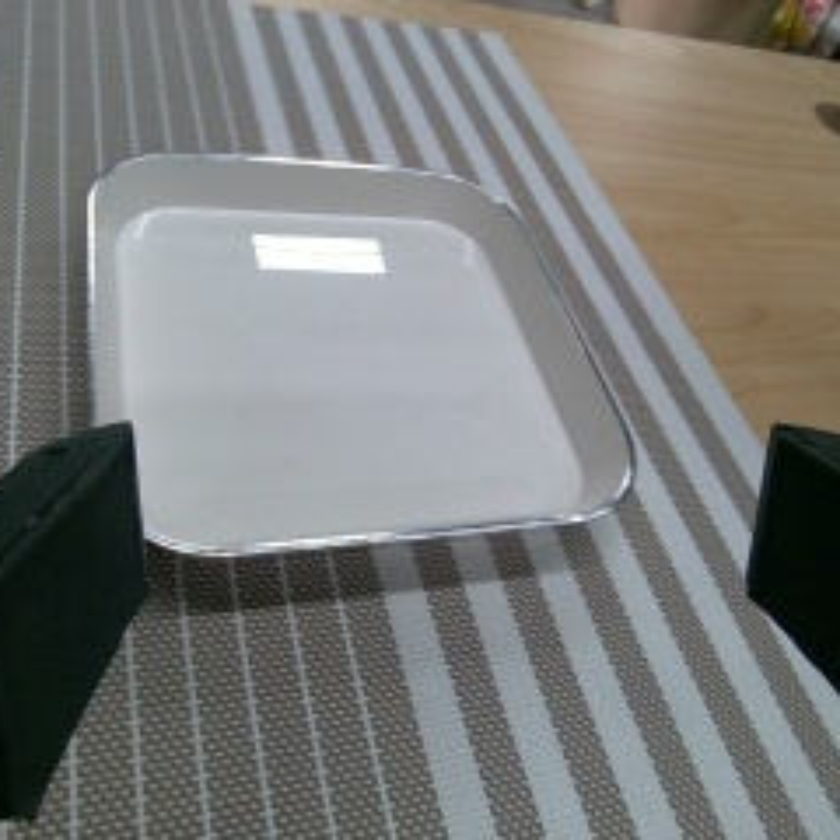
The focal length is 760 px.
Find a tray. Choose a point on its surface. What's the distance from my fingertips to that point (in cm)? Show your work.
Where the fingertips would meet: at (446, 470), depth ≈ 11.4 cm
Tray: at (348, 372), depth ≈ 23.8 cm
Ahead = object depth − fingertip depth = 23.8 − 11.4 = 12.4 cm
Right of the fingertips ≈ -2.0 cm
Down from the fingertips ≈ -2.2 cm
Straight-line distance = √(ahead² + right² + down²) = √(12.4² + (-2.0)² + (-2.2)²) = 12.8 cm
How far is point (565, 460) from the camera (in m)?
0.238
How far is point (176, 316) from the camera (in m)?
0.235
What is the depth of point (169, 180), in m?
0.259
